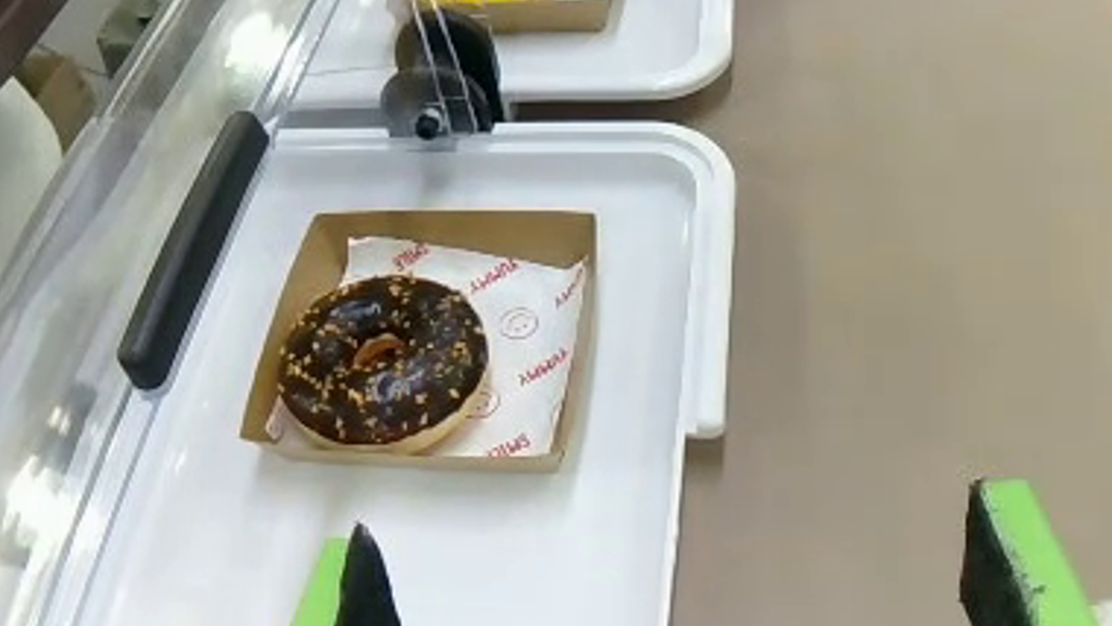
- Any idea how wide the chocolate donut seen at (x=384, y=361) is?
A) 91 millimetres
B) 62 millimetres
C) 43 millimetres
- A) 91 millimetres
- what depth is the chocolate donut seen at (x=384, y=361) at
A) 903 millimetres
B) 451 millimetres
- B) 451 millimetres
